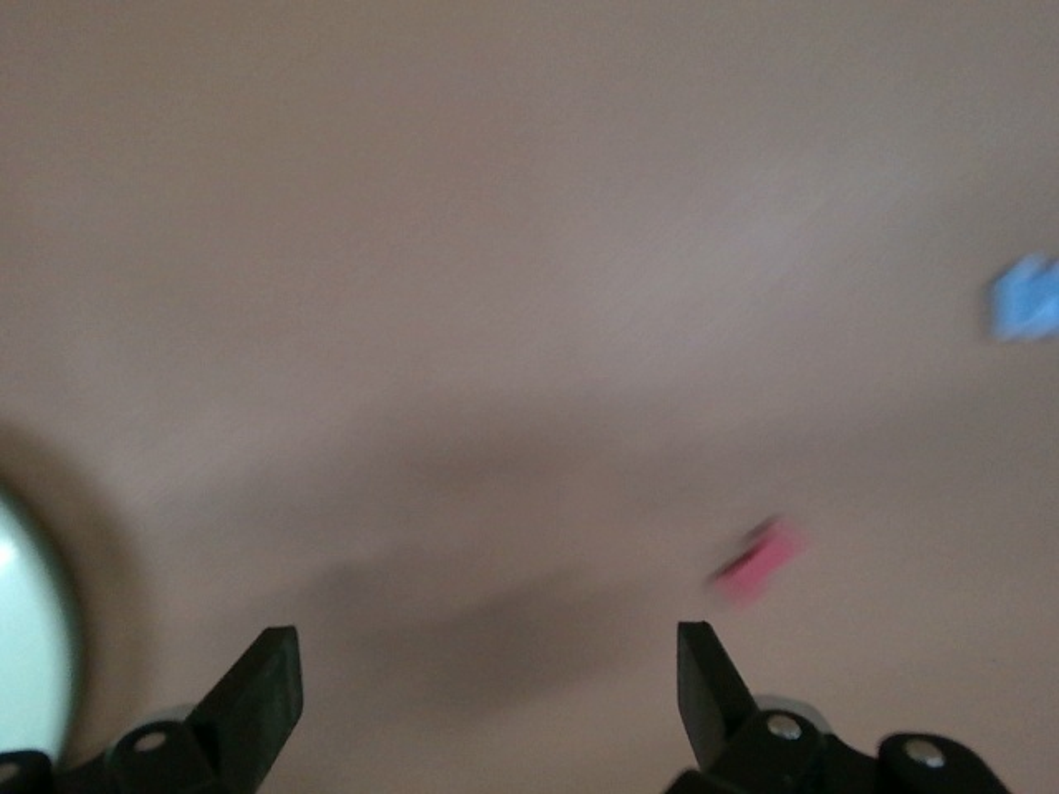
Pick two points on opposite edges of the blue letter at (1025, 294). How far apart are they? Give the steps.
Physical span ≈ 3.0 cm
Edge pixels: (1025, 257), (1025, 338)
Span in the image = 338 - 257 = 81 px
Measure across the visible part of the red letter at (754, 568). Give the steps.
Physical span ≈ 3.6 cm
Edge pixels: (727, 596), (791, 531)
Span in the image = sqrt((791 - 727)^2 + (596 - 531)^2) = 91 px
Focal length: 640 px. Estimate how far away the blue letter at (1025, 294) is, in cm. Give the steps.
Distance = focal length * physical span / span in the image = 640 * 3.0 / 81 = 23.7 cm
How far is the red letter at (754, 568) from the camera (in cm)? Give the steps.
Distance = focal length * physical span / span in the image = 640 * 3.6 / 91 = 25.3 cm
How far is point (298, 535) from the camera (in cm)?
26.7
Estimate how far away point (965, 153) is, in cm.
23.8
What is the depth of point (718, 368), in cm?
25.0
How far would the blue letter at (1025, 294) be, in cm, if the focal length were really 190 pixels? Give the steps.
Distance = focal length * physical span / span in the image = 190 * 3.0 / 81 = 7.0 cm
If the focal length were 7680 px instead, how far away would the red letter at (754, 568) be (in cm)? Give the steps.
Distance = focal length * physical span / span in the image = 7680 * 3.6 / 91 = 303.8 cm
